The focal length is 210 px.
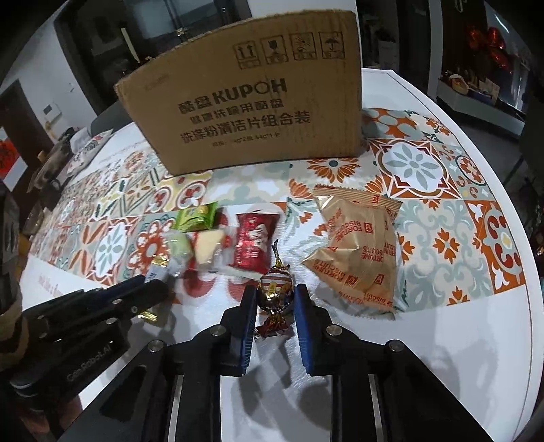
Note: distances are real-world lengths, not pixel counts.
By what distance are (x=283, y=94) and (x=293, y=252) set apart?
0.13 m

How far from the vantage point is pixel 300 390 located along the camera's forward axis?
103 millimetres

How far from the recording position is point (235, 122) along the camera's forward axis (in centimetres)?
17.3

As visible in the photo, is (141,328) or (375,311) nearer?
(375,311)

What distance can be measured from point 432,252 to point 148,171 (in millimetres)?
381

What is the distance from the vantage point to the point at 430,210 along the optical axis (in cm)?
14.7

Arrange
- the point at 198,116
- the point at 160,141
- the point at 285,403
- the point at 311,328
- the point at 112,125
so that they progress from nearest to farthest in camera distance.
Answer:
the point at 311,328, the point at 285,403, the point at 198,116, the point at 160,141, the point at 112,125

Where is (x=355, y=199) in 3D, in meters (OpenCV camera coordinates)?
(0.054, -0.024, 0.132)

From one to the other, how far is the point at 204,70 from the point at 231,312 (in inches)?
6.91

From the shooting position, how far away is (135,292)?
0.12 metres

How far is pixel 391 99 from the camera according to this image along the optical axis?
26.8cm

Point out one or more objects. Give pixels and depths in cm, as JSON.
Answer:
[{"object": "brown corrugated cardboard box", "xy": [252, 112], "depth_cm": 16.2}, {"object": "striped red-and-gold foil-twist candy", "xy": [274, 284], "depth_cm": 11.4}]

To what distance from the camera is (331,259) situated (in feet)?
0.36

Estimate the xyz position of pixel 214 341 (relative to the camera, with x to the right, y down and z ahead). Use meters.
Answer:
(-0.023, 0.040, 0.069)

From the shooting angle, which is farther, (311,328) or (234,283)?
(234,283)

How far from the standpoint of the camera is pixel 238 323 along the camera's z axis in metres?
0.08

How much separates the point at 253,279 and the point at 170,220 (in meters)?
0.12

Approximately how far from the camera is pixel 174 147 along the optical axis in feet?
0.66
